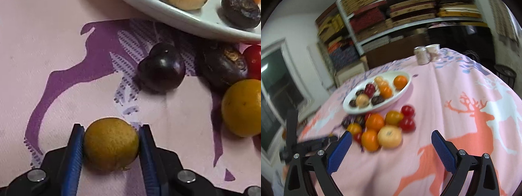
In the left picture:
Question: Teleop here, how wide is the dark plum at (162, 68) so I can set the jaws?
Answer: 2.8 cm.

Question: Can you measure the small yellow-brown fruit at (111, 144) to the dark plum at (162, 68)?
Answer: 5.9 cm.

